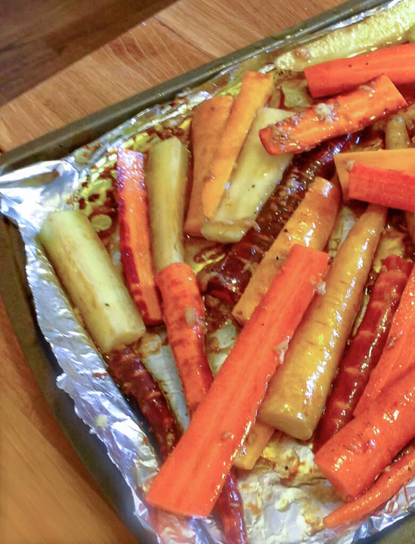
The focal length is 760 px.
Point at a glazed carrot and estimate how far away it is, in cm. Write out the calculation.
Pixel: (236, 393)
Opposite edges: (173, 511), (315, 249)
Size in pixels = sqrt((315 - 173)^2 + (511 - 249)^2) = 298 px
True size: about 10.7 cm
Depth = focal length * true size / size in pixels = 760 * 10.7 / 298 = 27.3 cm
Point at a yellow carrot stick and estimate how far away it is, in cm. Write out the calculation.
Pixel: (323, 335)
Opposite edges: (282, 430), (377, 206)
Size in pixels = sqrt((377 - 282)^2 + (430 - 206)^2) = 243 px
True size: about 9.2 cm
Depth = focal length * true size / size in pixels = 760 * 9.2 / 243 = 28.8 cm
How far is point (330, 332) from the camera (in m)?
0.291
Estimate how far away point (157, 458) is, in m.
0.280
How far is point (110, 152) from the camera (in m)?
0.357
